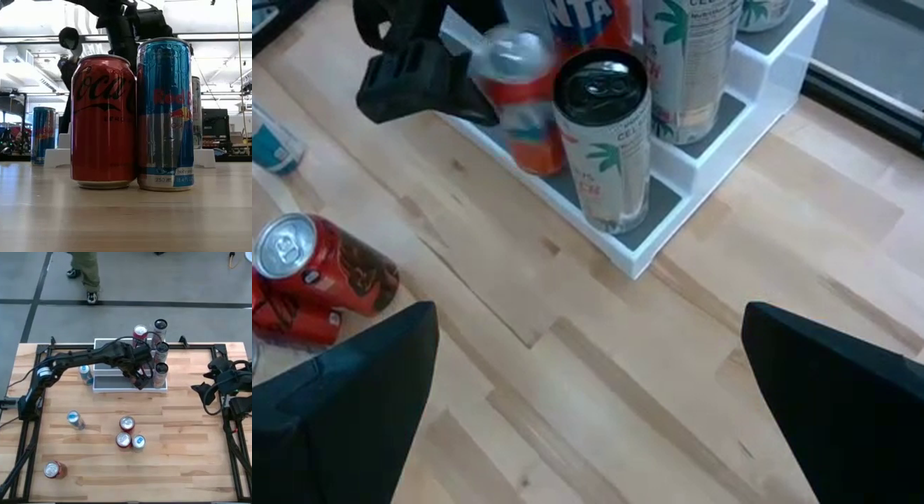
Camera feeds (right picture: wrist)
**Looking at this photo, what's the depth of pixel column 731, row 443 (inches)?**
14.2 inches from the camera.

**Pixel column 862, row 43 or pixel column 774, row 55: which one is farther away from the camera?**
Pixel column 862, row 43 sits farther back.

**Estimate the distance between the camera and the white can at column 602, row 140. Give it in inches.**
10.2 inches.

